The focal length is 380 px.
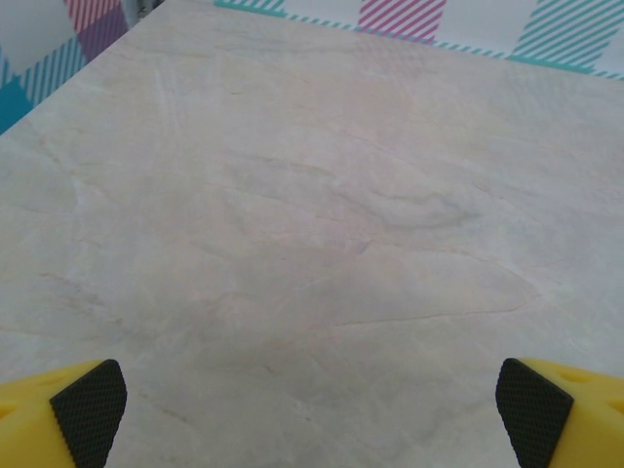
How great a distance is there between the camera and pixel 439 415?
0.169 m

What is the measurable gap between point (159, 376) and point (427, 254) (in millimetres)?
156

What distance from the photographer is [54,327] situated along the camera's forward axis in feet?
0.592

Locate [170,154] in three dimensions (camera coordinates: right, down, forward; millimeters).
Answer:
(-93, -55, 260)

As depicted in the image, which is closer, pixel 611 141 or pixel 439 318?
pixel 439 318

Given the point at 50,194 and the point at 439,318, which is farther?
the point at 50,194

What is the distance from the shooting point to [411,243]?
0.229 metres

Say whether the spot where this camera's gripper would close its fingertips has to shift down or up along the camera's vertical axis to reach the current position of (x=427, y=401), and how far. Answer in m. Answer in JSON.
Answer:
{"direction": "down", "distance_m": 0.040}

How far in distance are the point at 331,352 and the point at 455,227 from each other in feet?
0.381

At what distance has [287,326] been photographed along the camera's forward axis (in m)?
0.190

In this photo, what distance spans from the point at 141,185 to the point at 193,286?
8.4 cm

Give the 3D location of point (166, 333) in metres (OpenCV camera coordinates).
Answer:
(-0.067, 0.047, 0.183)

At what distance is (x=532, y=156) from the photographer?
0.956 ft

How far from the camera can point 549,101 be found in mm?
342

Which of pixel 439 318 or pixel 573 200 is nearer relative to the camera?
pixel 439 318

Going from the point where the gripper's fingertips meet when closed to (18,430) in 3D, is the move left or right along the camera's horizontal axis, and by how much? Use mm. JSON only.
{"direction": "left", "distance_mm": 48}

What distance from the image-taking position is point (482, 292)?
0.212 metres

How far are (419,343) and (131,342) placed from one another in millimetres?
139

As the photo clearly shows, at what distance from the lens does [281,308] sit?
19.6cm

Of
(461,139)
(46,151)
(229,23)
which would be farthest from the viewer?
(229,23)

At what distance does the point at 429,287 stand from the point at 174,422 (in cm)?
14.3

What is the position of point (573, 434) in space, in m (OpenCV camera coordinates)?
(0.048, 0.036, 0.068)

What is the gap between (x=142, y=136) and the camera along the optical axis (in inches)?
10.62

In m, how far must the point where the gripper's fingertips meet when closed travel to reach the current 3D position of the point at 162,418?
0.100

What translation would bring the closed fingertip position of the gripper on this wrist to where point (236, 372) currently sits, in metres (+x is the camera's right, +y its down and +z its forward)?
(-0.033, 0.027, 0.081)

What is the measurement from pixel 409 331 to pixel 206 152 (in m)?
0.176

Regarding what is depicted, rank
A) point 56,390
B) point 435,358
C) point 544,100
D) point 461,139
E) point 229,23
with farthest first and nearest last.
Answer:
point 229,23 > point 544,100 > point 461,139 > point 435,358 > point 56,390
